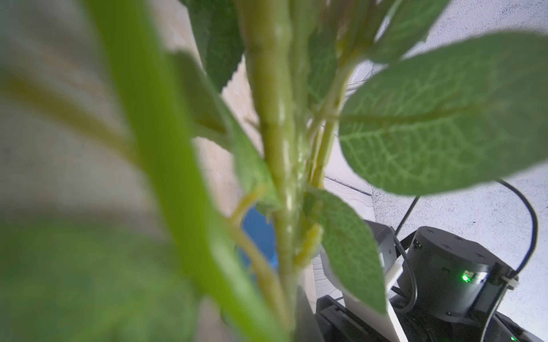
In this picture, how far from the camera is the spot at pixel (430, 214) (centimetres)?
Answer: ~56.3 centimetres.
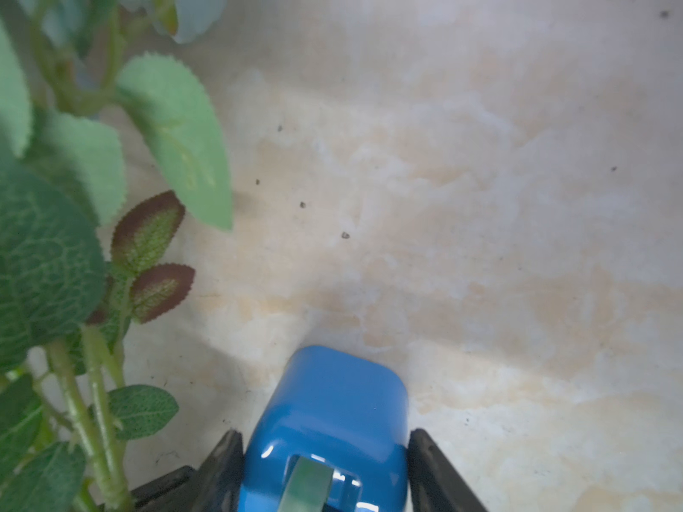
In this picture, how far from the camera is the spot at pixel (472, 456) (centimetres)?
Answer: ~12.6 centimetres.
